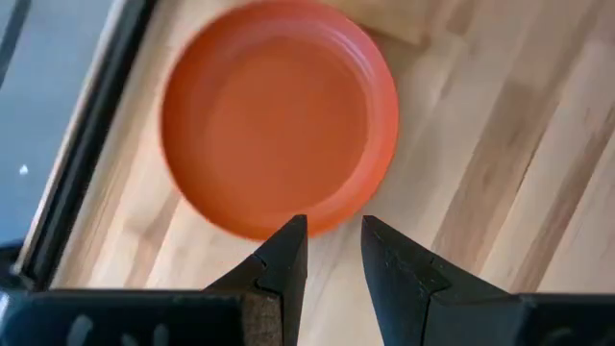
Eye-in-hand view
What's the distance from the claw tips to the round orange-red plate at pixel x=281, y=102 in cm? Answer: about 18.7 cm
